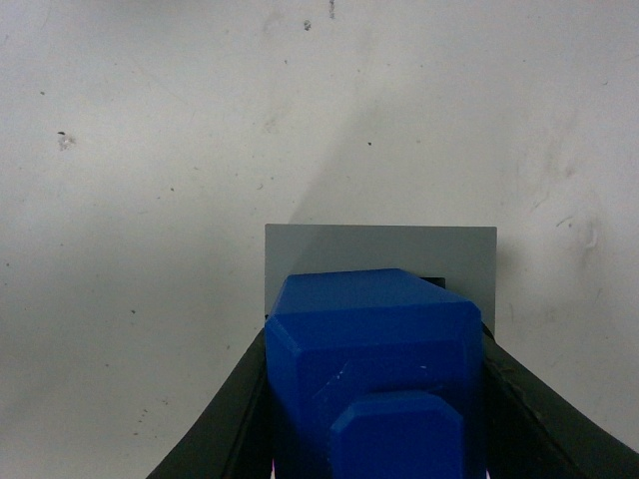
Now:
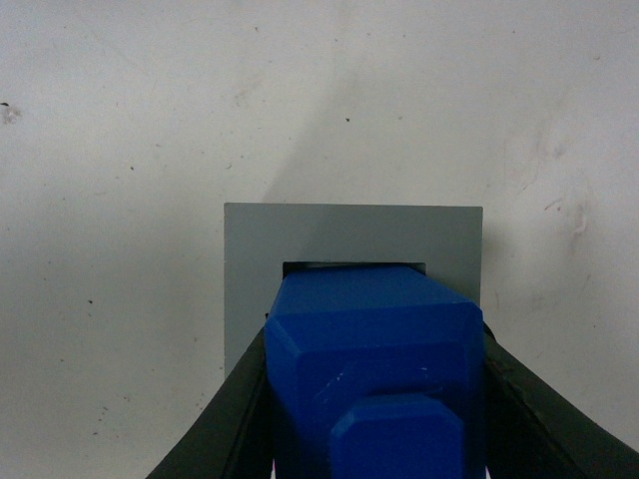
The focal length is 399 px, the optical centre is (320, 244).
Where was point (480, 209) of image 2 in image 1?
[494, 228]
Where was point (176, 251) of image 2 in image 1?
[211, 265]
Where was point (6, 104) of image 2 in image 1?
[62, 133]
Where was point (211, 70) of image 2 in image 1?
[244, 100]
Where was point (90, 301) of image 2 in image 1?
[133, 311]
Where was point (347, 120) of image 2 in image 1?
[370, 144]
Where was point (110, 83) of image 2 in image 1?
[153, 112]
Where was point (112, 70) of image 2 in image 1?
[155, 101]
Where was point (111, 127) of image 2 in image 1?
[154, 152]
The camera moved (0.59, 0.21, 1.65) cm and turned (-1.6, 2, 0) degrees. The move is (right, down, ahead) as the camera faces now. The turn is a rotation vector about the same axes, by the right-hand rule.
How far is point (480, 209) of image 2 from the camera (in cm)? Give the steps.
Match in image 1: (494, 228)
Lens distortion: small
Without the rotation = (494, 228) rotated by (1.6, -2, 0) degrees = (478, 217)
Disparity in y = 217 - 209 = 8 px, too small to triangulate
Depth by eye ≈ 13.5 cm
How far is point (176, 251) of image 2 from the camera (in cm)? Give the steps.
Match in image 1: (211, 265)
Lens distortion: small
Without the rotation = (211, 265) rotated by (1.6, -2, 0) degrees = (196, 254)
Disparity in x = 196 - 176 = 20 px
Pixels from centre = 196 - 320 = -124 px
Depth = (focal length × move right - pixels from centre × move ahead) / disparity = (399 × 0.59 - (-124) × 1.65) / 20 = (235.41 - (-204.6)) / 20 = 440.01 / 20 = 22.0 cm
